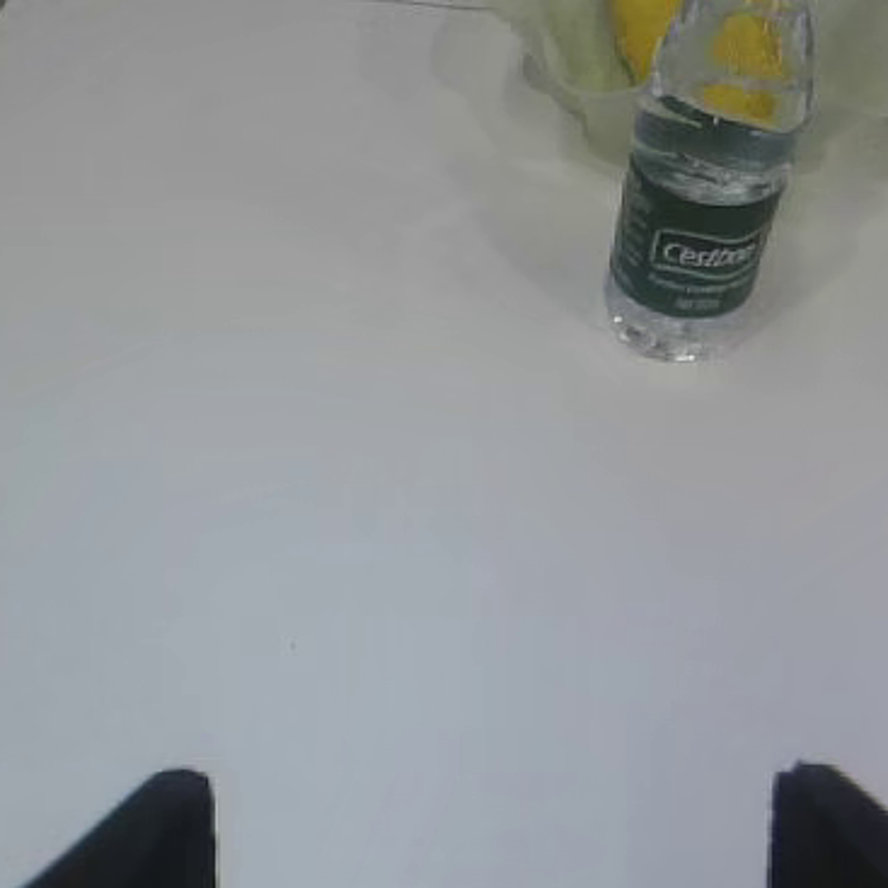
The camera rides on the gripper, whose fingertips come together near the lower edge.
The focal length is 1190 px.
- gripper lateral delta to the bottle near 727,93: 0.081 metres to the right.
- the bottle near 727,93 forward separation from the fingertips along the gripper's axis: 0.327 metres.
- up-down alignment to the bottle near 727,93, tool frame: 0.068 metres up.
